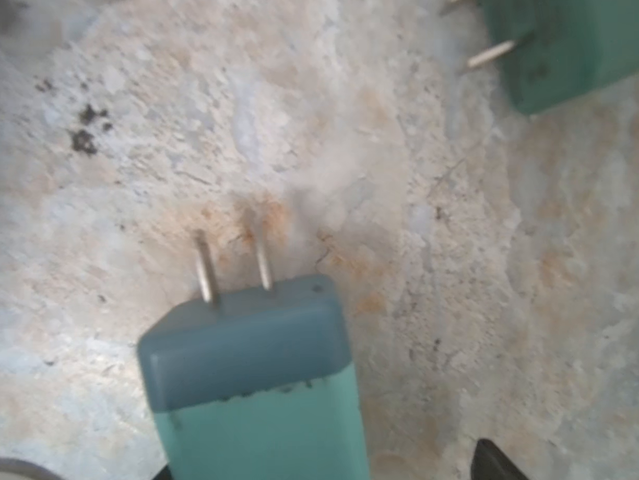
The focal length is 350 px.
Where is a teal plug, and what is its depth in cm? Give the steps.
Location: (247, 365)
Opposite edges: (149, 404), (351, 360)
Apparent size = √((351 − 149)² + (404 − 360)²) = 207 px
True size ≈ 3.9 cm
Depth = focal length × true size ÷ apparent size = 350 × 3.9 ÷ 207 = 6.6 cm
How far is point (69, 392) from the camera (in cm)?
9.2
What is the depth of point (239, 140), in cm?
8.6
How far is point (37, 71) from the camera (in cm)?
8.1
